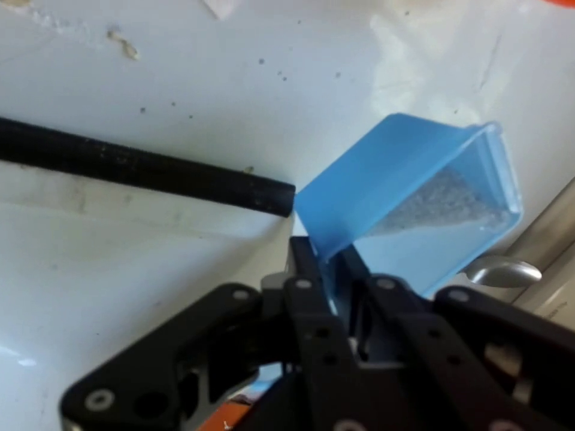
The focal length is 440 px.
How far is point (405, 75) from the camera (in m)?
0.206
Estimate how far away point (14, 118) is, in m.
0.190
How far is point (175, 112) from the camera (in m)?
0.201
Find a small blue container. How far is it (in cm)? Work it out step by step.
Location: (439, 211)
Edge pixels: (363, 137), (468, 263)
Apparent size = √((468 − 363)² + (263 − 137)²) = 164 px
Physical size ≈ 6.6 cm
Distance = focal length × physical size ÷ apparent size = 440 × 6.6 ÷ 164 = 17.7 cm
